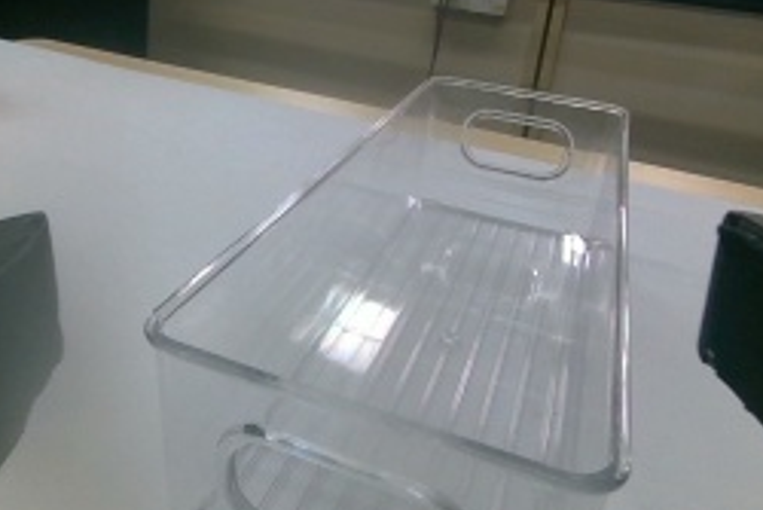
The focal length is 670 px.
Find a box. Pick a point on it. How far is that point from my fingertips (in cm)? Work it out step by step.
Where the fingertips would meet: pixel (371, 227), depth ~ 11.2 cm
Box: pixel (389, 346), depth ~ 25.9 cm
Forward = object depth - fingertip depth = 25.9 - 11.2 = 14.7 cm
Right of the fingertips ~ 1.9 cm
Down from the fingertips ~ 5.5 cm
Distance = sqrt(forward**2 + right**2 + down**2) = sqrt(14.7**2 + 1.9**2 + 5.5**2) = 15.8 cm
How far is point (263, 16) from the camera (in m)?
1.71
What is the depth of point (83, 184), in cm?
37.3
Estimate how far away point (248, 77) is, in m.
1.79
